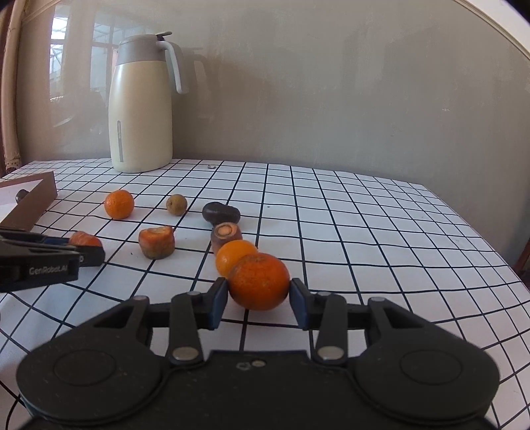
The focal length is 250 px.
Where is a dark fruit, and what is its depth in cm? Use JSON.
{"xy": [216, 212], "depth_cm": 26.7}
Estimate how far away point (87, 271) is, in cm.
19.5
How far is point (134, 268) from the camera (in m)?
0.210
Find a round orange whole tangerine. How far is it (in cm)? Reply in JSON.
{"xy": [258, 281], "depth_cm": 13.5}
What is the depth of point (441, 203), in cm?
42.4
